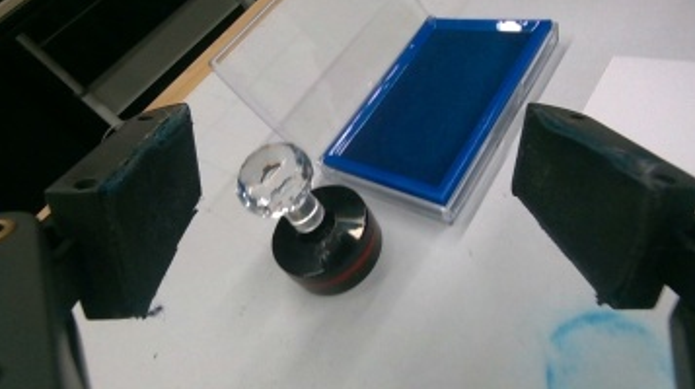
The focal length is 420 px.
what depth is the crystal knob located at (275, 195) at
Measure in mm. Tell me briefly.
The crystal knob located at (275, 195) appears at a camera distance of 172 millimeters.
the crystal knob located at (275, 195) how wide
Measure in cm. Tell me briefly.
Side to side, the width of the crystal knob located at (275, 195) is about 3.2 centimeters.
